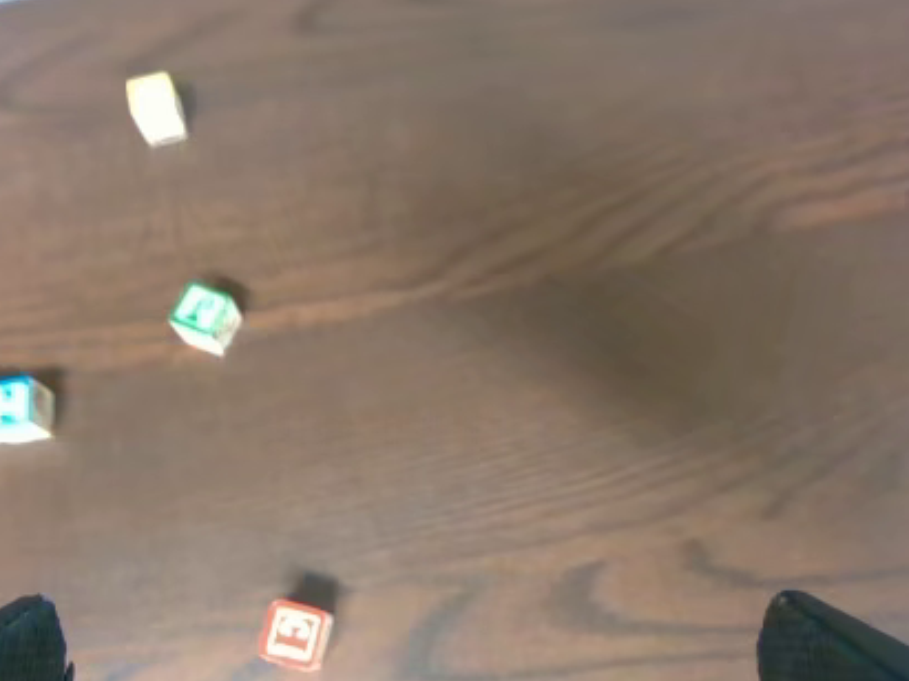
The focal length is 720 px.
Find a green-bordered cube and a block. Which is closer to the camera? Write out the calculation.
Green-bordered cube: pixel (204, 319), depth: about 43.7 cm
Block: pixel (299, 622), depth: about 37.8 cm
Compare the depths: 37.8 < 43.7
Closer: block
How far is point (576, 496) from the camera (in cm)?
42.4
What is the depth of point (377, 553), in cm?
41.7
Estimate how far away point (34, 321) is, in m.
0.475
